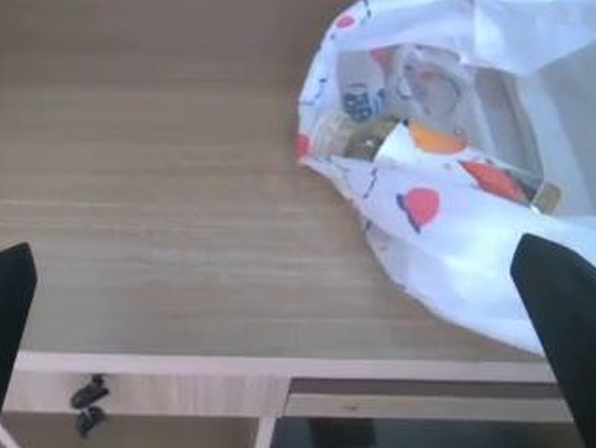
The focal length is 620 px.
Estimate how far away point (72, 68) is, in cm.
56.9
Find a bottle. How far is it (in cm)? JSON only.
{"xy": [390, 141], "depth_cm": 44.1}
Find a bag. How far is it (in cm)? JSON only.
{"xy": [516, 49], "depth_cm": 50.6}
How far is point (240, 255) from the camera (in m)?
0.456
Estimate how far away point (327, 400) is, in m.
0.517
